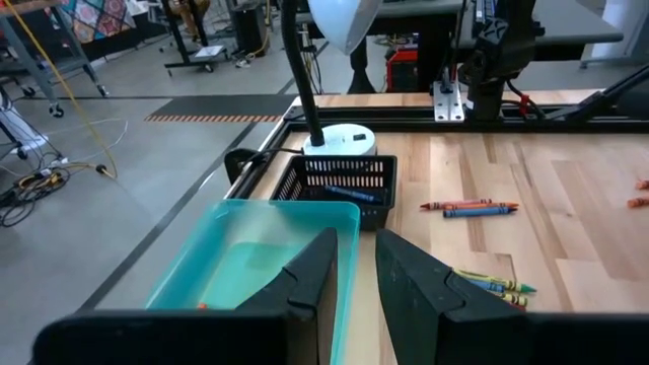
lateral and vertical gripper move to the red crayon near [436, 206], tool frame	Right 13.4cm and down 12.0cm.
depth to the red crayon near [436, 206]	43.9cm.
